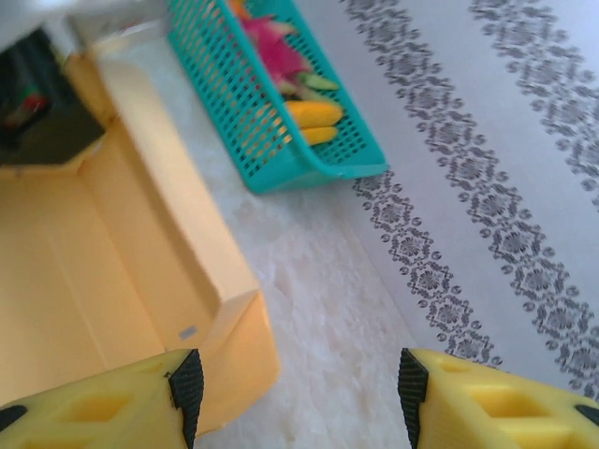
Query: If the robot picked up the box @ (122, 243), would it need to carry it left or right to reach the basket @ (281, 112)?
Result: right
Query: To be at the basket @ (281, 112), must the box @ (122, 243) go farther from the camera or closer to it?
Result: farther
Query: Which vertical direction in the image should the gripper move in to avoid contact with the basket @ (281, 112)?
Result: down
